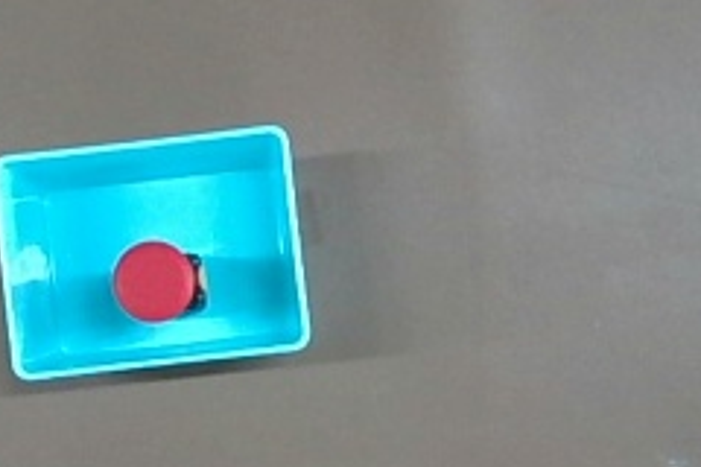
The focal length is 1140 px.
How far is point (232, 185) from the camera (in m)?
0.618
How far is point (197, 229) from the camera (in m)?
0.619
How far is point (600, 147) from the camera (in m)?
0.609
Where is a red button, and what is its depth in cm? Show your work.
Position in the image: (156, 275)
Endpoints: (115, 283), (200, 283)
Apparent size = 200 - 115 = 85 px
Real size: about 4.0 cm
Distance = focal length * real size / apparent size = 1140 * 4.0 / 85 = 53.6 cm
